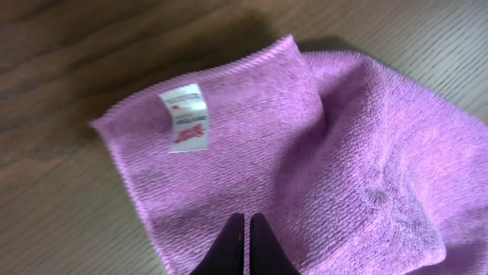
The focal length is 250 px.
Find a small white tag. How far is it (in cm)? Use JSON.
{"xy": [184, 100], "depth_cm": 12.2}
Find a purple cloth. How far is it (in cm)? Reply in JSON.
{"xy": [346, 153], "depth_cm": 13.3}
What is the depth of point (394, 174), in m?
0.16
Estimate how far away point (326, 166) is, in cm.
13.5
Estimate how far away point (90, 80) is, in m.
0.13
